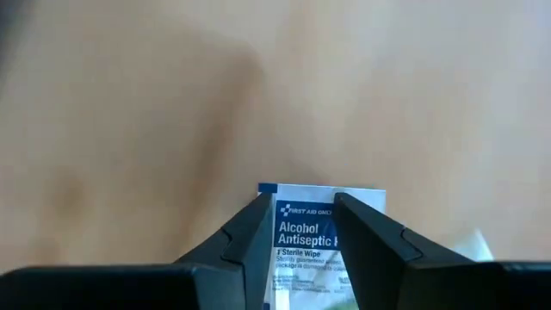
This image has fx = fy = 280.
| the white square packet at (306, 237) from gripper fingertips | 0.013 meters |
